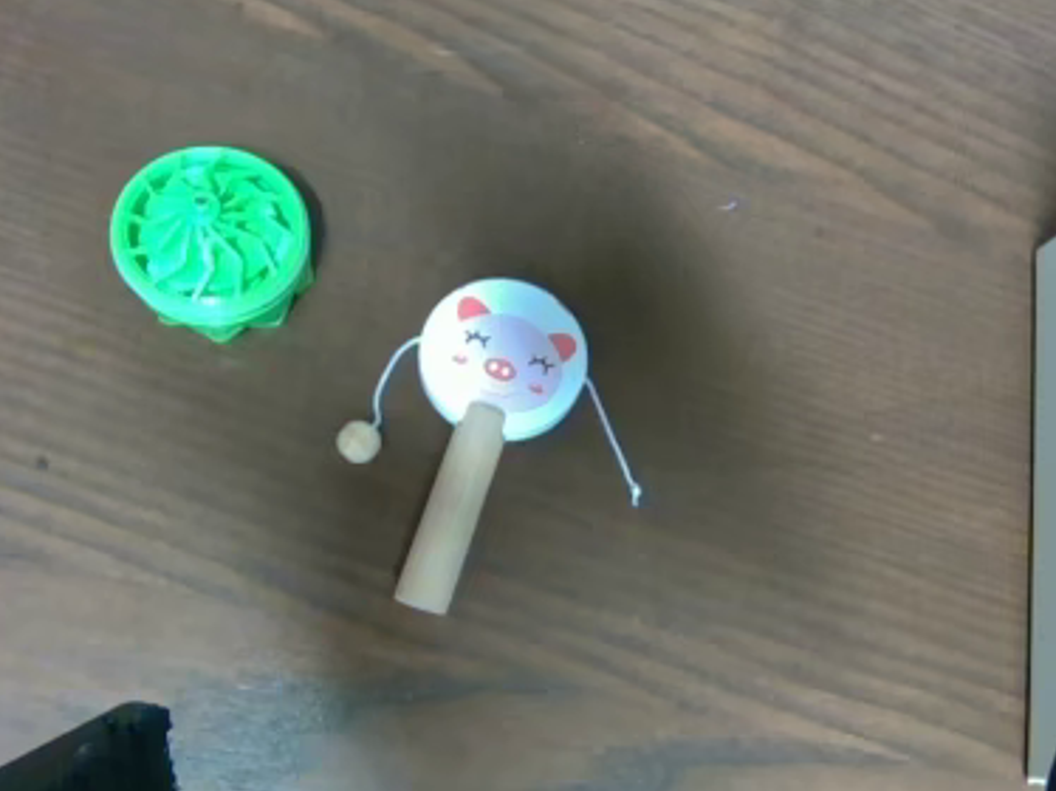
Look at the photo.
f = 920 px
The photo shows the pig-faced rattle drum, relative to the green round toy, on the right.
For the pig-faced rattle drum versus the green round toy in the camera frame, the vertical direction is down.
